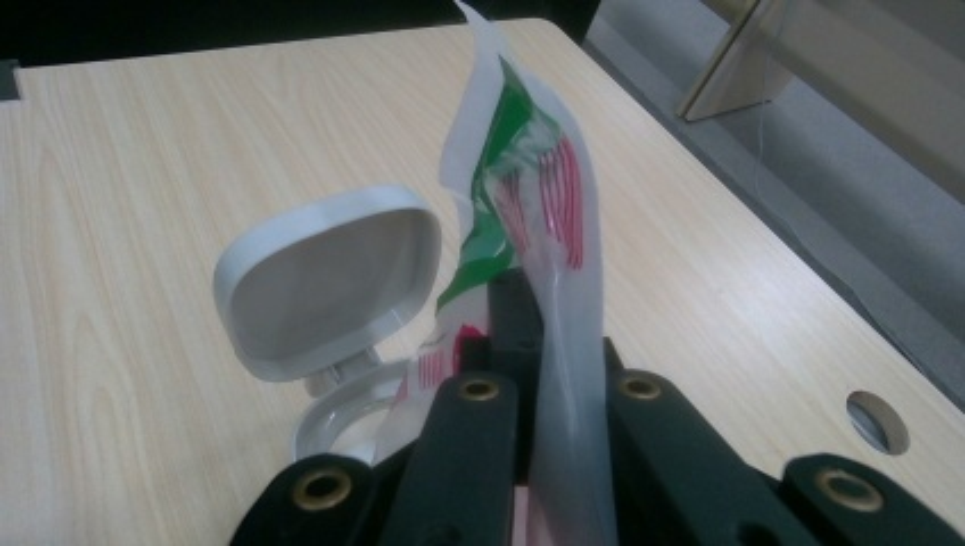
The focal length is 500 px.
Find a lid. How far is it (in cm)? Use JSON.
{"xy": [326, 274], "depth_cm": 15.3}
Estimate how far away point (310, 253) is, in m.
0.14
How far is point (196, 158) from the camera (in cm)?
36.1
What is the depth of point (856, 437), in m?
0.36
